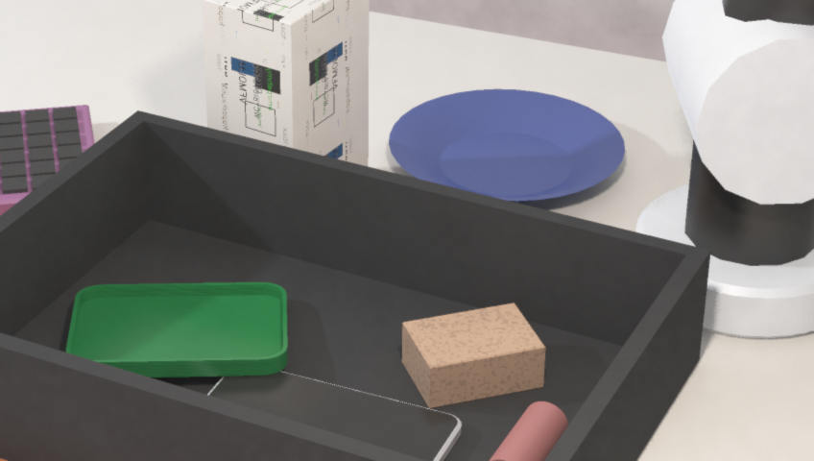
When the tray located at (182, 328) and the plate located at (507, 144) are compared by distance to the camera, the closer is the tray.
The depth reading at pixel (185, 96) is 1.46 m.
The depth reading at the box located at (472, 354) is 1.12 m.
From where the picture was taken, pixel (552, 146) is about 1.40 m away.
